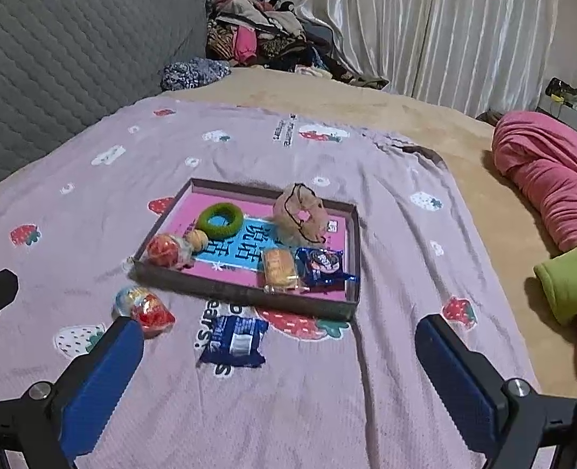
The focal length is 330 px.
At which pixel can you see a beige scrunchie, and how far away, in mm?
(302,213), 518 mm

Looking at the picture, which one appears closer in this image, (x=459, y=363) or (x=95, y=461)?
(x=459, y=363)

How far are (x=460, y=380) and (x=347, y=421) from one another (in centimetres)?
25.9

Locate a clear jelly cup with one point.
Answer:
(145, 310)

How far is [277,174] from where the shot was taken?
66.2 cm

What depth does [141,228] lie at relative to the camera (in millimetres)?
498

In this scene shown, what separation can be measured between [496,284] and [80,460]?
627 millimetres

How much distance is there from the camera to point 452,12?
6.464ft

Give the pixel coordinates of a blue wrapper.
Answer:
[234, 339]

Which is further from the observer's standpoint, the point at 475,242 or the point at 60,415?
the point at 475,242

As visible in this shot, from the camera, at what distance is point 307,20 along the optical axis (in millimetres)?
2147

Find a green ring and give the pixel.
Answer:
(220, 221)

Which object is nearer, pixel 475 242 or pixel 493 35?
pixel 475 242

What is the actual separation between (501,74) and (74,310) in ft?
10.49

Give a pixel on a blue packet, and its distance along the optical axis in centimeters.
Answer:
(324,264), 45.0 centimeters

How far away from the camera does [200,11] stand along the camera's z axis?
4.651 feet

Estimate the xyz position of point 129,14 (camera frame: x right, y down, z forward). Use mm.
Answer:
(-583, -804, 911)

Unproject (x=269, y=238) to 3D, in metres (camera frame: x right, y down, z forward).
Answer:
(-0.030, 0.006, 0.518)

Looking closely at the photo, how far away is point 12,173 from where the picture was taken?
0.58m

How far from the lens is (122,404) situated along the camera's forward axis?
0.27m

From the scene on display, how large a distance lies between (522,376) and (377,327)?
0.23m

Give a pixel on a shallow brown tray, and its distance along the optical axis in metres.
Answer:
(242, 285), 0.403 metres

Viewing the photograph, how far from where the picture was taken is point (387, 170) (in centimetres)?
74.2
